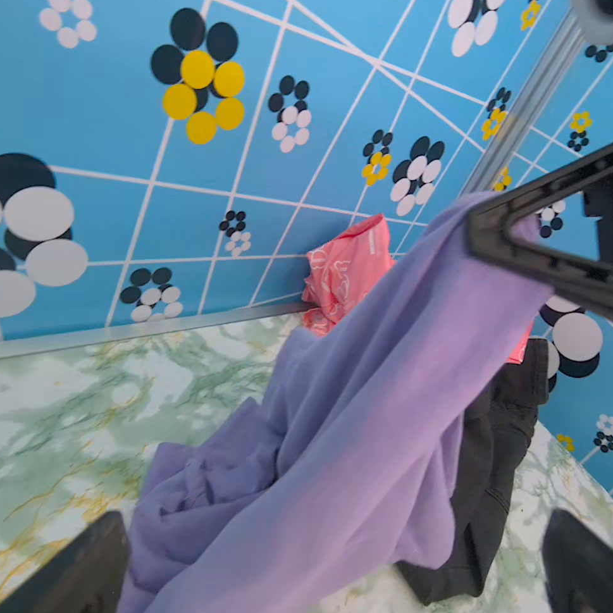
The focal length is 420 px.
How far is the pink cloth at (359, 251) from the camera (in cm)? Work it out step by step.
True size: about 16.1 cm
Endpoints: (310, 302), (387, 224)
Size in pixels = sqrt((387 - 310)^2 + (302 - 224)^2) = 110 px
Depth = focal length * true size / size in pixels = 420 * 16.1 / 110 = 61.5 cm
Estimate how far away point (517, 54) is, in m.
0.666
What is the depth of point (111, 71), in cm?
36.6
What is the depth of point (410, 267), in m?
0.163
